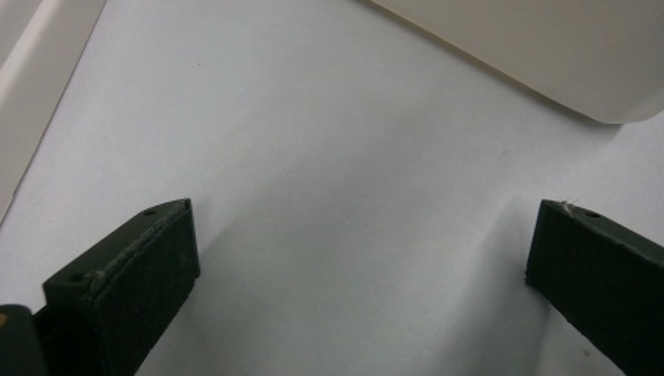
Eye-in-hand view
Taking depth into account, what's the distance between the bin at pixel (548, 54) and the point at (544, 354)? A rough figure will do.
about 3 inches
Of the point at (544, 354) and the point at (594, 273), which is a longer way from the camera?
the point at (544, 354)
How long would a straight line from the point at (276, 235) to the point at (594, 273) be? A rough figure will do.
about 3 inches
